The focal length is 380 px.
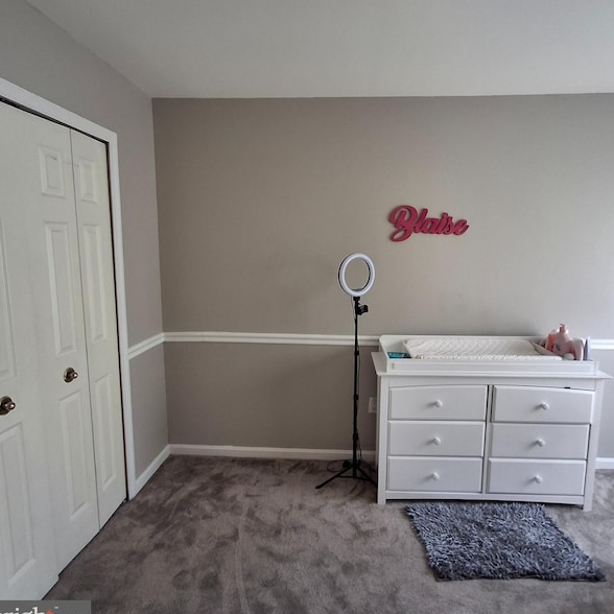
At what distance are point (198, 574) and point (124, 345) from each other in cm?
126

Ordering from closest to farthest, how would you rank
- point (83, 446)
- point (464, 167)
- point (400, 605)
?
point (400, 605) < point (83, 446) < point (464, 167)

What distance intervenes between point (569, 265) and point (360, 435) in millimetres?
1872

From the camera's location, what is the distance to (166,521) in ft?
7.13

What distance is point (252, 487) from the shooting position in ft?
8.15

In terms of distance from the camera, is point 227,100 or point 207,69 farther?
point 227,100

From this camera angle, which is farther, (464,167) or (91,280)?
(464,167)

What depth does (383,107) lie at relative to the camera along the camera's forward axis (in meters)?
2.46

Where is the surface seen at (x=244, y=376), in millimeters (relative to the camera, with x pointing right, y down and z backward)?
(-452, 506, -2776)

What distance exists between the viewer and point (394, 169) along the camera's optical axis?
2.52 metres

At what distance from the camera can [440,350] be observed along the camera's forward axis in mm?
2539

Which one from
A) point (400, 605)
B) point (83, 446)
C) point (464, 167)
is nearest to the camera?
point (400, 605)

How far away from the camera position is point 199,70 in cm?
212

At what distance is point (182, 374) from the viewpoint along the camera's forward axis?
2.81m

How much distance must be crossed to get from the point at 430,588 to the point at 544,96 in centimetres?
290

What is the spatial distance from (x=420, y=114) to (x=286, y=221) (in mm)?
1133

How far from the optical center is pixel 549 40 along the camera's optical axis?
174 cm

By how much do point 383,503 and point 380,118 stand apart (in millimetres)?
2456

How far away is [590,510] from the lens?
2.22 meters

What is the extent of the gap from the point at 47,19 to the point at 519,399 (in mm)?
3020

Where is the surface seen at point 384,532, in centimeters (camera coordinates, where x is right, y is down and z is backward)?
(43, 123, -207)

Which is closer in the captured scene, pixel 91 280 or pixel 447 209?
pixel 91 280

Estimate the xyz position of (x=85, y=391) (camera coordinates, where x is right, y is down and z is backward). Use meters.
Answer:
(-1.13, 0.43, -1.96)
